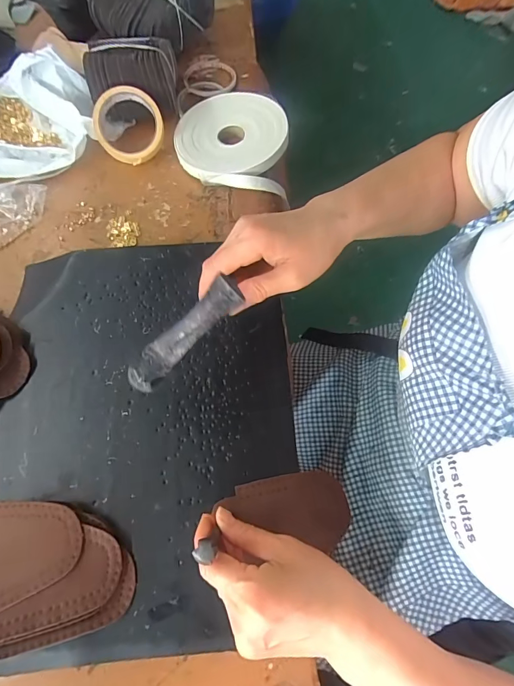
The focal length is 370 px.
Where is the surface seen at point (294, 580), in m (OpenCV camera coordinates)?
(0.026, 0.160, 0.252)

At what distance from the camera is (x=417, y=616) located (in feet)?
1.228

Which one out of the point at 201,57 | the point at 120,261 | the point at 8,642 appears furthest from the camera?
the point at 201,57

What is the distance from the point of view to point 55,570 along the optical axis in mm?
310

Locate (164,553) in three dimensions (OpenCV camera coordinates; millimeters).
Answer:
(-82, 187, 332)

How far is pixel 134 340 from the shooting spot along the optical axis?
16.36 inches

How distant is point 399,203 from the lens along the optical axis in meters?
0.351

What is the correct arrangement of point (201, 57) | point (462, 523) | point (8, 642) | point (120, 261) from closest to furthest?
point (462, 523) → point (8, 642) → point (120, 261) → point (201, 57)

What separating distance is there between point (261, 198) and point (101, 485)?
1.317 ft

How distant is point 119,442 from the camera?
369 mm

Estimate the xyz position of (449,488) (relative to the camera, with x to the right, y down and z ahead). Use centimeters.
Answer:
(13.8, 10.5, 26.8)

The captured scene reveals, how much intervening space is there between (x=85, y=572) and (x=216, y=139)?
1.771ft

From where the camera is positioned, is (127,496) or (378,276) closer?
(127,496)

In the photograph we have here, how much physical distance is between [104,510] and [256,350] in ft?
0.698

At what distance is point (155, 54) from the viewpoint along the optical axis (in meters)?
0.513

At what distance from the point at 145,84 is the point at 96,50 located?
0.260ft

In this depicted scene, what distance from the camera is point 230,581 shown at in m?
0.248

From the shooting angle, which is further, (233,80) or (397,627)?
(233,80)

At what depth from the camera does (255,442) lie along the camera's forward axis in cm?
37.0

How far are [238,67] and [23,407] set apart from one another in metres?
0.628

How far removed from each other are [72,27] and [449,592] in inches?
39.67

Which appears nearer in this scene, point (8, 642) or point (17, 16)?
point (8, 642)

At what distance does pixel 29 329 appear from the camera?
1.388ft
